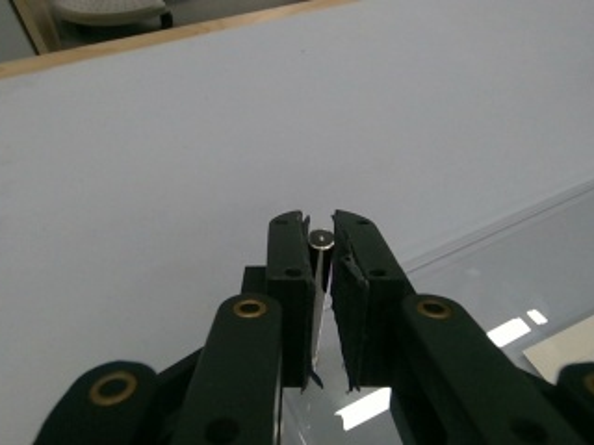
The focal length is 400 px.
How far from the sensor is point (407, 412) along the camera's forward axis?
0.231 feet

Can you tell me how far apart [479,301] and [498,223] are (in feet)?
0.145

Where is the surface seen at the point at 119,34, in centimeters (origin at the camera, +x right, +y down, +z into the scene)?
(-70.9, -75.4, 156.9)

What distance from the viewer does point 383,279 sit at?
0.077m

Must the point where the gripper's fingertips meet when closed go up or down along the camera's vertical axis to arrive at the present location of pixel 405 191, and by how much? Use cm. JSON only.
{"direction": "up", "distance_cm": 2.2}

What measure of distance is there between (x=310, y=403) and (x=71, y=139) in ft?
0.620

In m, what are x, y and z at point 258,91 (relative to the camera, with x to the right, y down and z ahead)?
(-0.024, -0.082, 0.250)

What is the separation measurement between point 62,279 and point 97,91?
142 mm

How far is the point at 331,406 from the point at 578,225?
0.457ft

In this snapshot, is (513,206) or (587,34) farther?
(587,34)

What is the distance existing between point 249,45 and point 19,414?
10.14 inches

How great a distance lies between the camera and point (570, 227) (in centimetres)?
18.4

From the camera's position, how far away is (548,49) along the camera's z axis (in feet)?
0.954

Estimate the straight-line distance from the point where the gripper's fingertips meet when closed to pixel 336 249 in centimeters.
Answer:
1.8

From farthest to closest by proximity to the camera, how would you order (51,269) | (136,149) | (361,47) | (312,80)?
(361,47) → (312,80) → (136,149) → (51,269)

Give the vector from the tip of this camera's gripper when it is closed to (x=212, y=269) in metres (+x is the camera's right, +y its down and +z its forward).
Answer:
(-0.039, 0.012, 0.052)

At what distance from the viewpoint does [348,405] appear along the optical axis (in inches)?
5.25

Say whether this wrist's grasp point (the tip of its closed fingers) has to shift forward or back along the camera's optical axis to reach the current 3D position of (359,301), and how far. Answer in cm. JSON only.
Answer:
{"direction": "back", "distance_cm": 3.4}

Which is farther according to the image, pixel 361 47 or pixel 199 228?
pixel 361 47

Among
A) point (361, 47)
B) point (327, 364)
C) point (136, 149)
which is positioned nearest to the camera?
point (327, 364)

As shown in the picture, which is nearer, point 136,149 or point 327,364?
point 327,364

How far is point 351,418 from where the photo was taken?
0.428ft

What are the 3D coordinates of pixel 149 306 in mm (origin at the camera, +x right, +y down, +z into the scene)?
(-58, 33, 154)

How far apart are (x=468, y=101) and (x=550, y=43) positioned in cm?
10.8

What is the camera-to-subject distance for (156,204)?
0.188 meters

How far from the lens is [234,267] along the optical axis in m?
0.167

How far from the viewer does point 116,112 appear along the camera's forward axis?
9.26 inches
